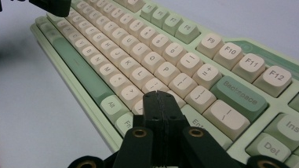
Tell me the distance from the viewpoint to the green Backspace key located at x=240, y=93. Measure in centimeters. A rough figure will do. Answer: The green Backspace key located at x=240, y=93 has a depth from the camera of 12 cm.
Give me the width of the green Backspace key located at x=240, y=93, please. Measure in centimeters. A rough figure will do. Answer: Width-wise, the green Backspace key located at x=240, y=93 comes in at 2 cm.
